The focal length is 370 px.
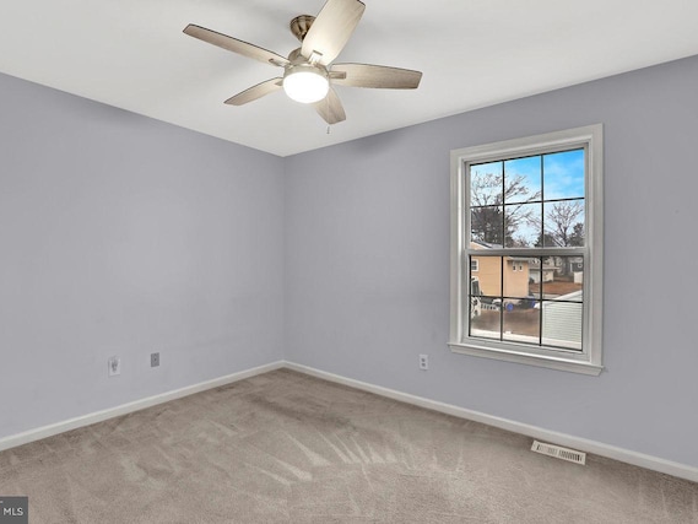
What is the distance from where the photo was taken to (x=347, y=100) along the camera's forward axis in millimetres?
2839

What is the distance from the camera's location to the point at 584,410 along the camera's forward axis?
2.59 meters

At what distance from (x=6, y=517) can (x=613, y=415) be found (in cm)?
354

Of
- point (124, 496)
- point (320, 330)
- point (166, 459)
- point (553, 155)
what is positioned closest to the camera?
point (124, 496)

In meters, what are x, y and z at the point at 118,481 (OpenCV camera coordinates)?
(-1.33, 1.27, 2.12)

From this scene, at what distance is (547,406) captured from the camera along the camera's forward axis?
8.95 ft

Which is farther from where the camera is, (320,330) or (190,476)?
(320,330)

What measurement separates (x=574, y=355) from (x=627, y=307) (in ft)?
1.53

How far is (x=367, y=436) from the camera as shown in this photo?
2.74 metres

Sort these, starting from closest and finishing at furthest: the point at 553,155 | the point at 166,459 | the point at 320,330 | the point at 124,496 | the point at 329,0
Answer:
1. the point at 329,0
2. the point at 124,496
3. the point at 166,459
4. the point at 553,155
5. the point at 320,330

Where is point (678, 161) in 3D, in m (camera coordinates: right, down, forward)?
(1.97, -0.60, 2.31)

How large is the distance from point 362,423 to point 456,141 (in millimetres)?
2402

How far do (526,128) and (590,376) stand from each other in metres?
1.79

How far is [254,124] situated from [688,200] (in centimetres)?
317

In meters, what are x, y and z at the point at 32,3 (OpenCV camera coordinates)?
(-1.52, -1.24, 1.75)

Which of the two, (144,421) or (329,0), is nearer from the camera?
(329,0)

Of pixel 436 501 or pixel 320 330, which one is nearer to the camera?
pixel 436 501

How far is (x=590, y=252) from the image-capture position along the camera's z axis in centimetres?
259

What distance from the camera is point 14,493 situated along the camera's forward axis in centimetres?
199

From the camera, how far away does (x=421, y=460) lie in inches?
95.4

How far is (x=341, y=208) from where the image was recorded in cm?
388

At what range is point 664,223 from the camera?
7.72 feet

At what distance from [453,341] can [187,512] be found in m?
2.20
